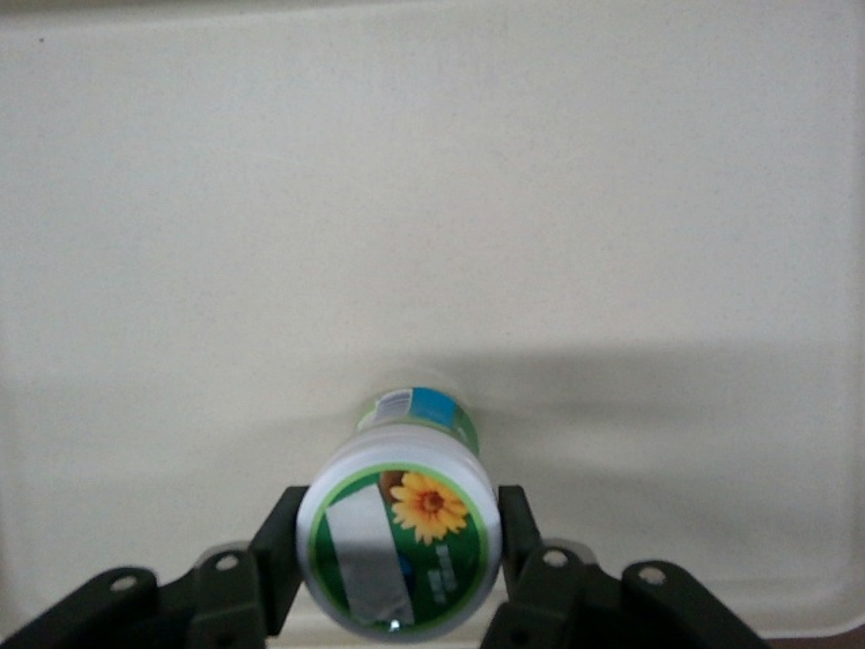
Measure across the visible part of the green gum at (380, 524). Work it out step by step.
Actual span ≈ 5.0 cm
Opposite edges: (297, 548), (492, 492)
Span in pixels = sqrt((492 - 297)^2 + (548 - 492)^2) = 203 px
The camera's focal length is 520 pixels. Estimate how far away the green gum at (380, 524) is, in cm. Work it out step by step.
Depth = focal length * actual span / span in pixels = 520 * 5.0 / 203 = 12.8 cm
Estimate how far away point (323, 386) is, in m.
0.22
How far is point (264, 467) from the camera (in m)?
0.22
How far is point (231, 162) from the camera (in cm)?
20.8
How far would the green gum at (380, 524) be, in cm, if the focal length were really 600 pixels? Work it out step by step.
Depth = focal length * actual span / span in pixels = 600 * 5.0 / 203 = 14.8 cm
